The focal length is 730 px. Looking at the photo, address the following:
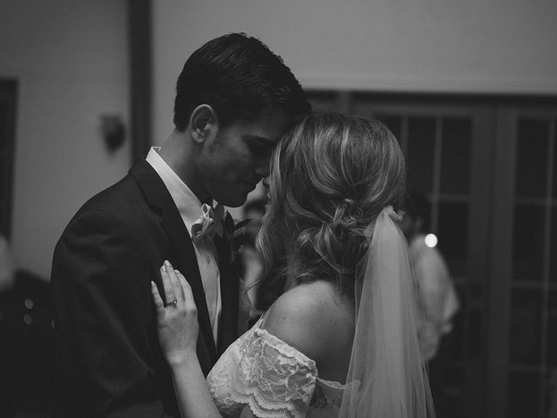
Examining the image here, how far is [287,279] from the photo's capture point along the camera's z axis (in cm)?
170

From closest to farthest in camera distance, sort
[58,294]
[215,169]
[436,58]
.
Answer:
1. [58,294]
2. [215,169]
3. [436,58]

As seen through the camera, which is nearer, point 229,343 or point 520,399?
point 229,343

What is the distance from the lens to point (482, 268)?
4903 millimetres

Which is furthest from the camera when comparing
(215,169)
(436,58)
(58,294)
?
(436,58)

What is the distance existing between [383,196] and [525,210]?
139 inches

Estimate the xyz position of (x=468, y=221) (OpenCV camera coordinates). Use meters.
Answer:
(1.28, 0.08, 4.93)

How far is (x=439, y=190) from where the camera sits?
16.3ft

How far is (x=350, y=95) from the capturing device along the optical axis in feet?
16.3

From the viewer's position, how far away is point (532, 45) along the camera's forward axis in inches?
188

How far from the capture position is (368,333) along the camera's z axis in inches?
64.8

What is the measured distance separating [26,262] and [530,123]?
3720 mm

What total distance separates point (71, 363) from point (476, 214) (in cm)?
382

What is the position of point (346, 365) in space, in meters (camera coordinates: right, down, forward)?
(0.15, 0.35, 1.64)

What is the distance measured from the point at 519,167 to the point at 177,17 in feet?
8.49

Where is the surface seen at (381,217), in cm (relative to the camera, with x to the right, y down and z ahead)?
(24, 2, 167)

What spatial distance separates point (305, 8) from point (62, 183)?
7.13 ft

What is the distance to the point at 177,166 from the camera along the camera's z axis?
1827mm

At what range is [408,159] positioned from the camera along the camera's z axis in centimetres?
494

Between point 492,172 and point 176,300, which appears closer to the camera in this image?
point 176,300

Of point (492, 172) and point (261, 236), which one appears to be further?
point (492, 172)

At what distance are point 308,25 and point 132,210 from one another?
11.9 ft

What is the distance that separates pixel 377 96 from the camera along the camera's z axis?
502 cm
